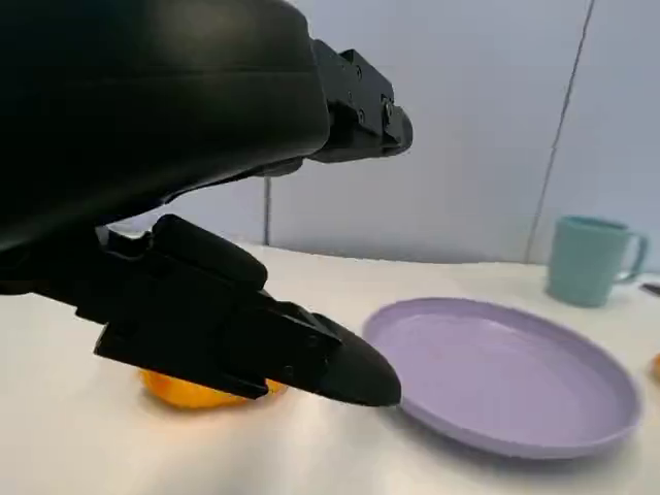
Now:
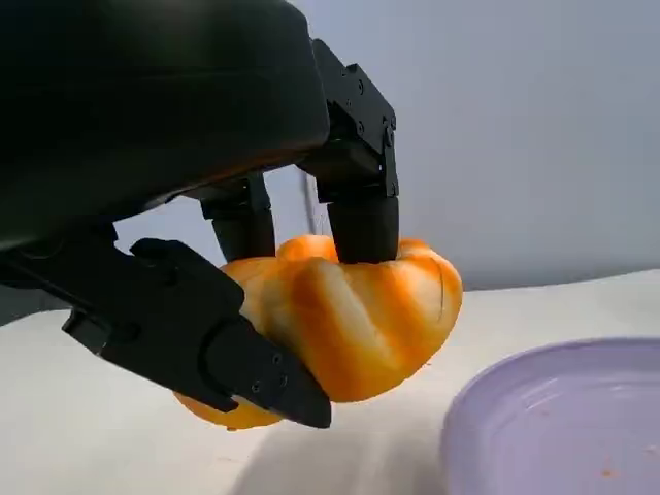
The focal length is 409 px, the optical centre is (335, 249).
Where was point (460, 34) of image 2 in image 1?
[401, 78]
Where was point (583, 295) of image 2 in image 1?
[444, 272]
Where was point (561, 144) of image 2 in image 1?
[451, 170]
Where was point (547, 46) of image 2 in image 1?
[455, 102]
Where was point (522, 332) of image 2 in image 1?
[404, 291]
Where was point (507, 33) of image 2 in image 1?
[432, 86]
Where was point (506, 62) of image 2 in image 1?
[428, 106]
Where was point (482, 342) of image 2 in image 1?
[379, 294]
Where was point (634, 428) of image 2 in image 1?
[448, 341]
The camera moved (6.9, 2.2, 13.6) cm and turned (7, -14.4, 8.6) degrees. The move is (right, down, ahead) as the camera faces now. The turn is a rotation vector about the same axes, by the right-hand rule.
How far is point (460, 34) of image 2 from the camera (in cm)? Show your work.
Match in image 1: (401, 78)
Lens distortion: small
Without the rotation = (401, 78) rotated by (-7, 14.4, -8.6) degrees = (483, 109)
Parallax in y = 109 − 34 = 75 px
Pixels from centre = 109 − 249 = -140 px
Depth = (focal length × move down − pixels from centre × move ahead) ÷ parallax = (409 × 2.2 − (-140) × 13.6) ÷ 75 = (899.8 − (-1904)) ÷ 75 = 2803.8 ÷ 75 = 37.4 cm
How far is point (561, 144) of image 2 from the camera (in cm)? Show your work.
Match in image 1: (451, 170)
Lens distortion: small
Without the rotation = (451, 170) rotated by (-7, 14.4, -8.6) degrees = (558, 189)
Parallax in y = 189 − 144 = 45 px
Pixels from centre = 189 − 249 = -60 px
Depth = (focal length × move down − pixels from centre × move ahead) ÷ parallax = (409 × 2.2 − (-60) × 13.6) ÷ 45 = (899.8 − (-816)) ÷ 45 = 1715.8 ÷ 45 = 38.1 cm
